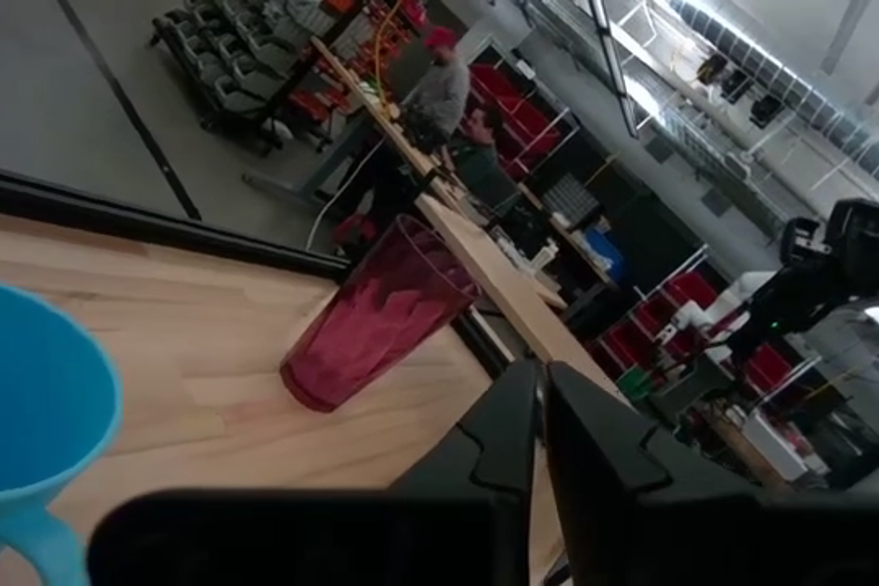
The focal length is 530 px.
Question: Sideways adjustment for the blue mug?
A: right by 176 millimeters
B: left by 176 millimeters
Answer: B

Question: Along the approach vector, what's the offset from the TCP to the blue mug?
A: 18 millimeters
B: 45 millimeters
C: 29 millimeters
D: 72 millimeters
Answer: D

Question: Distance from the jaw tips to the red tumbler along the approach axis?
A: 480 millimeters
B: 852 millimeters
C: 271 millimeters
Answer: C

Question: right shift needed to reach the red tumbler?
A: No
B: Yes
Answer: A

